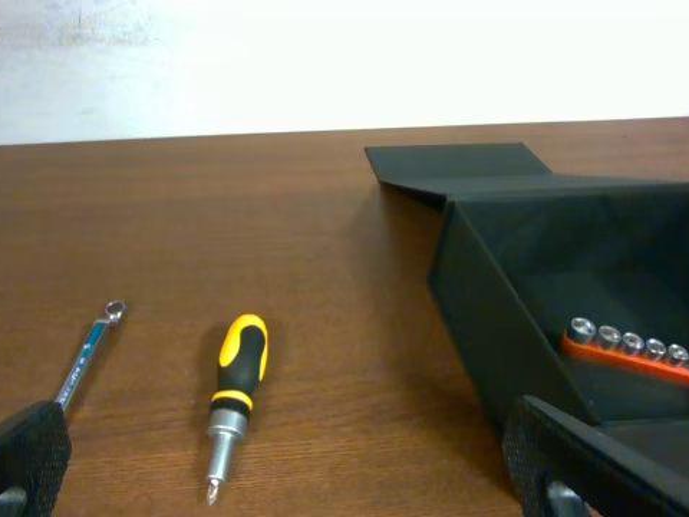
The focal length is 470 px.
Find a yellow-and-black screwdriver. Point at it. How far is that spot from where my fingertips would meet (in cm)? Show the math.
Where the fingertips would meet: pixel (284, 424), depth ≈ 9.5 cm
Yellow-and-black screwdriver: pixel (246, 349), depth ≈ 29.0 cm
Ahead = object depth - fingertip depth = 29.0 - 9.5 = 19.5 cm
Right of the fingertips ≈ -2.6 cm
Down from the fingertips ≈ 2.2 cm
Total distance = √(ahead² + right² + down²) = √(19.5² + (-2.6)² + 2.2²) = 19.8 cm
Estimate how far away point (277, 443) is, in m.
0.273
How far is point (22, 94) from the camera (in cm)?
53.3
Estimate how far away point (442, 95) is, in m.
0.595
